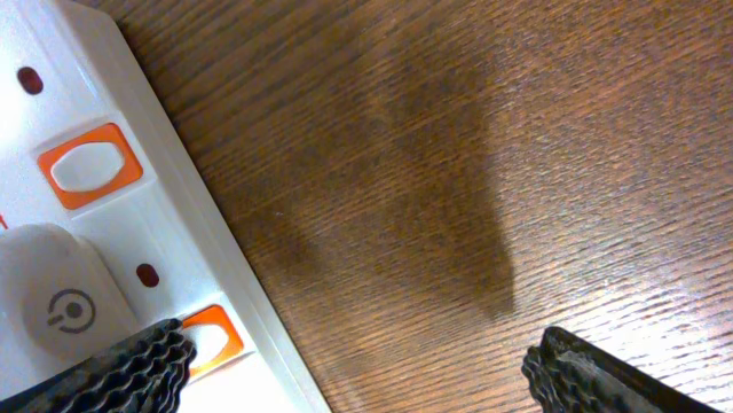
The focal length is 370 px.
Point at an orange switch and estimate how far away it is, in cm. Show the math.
Pixel: (89, 166)
Opposite edges: (51, 185), (130, 147)
Apparent size = √((130 − 51)² + (185 − 147)²) = 88 px
Physical size ≈ 2.2 cm
Depth = focal length × physical size ÷ apparent size = 370 × 2.2 ÷ 88 = 9.3 cm
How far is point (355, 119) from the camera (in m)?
0.104
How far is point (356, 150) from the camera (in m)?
0.106
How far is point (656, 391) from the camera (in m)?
0.061
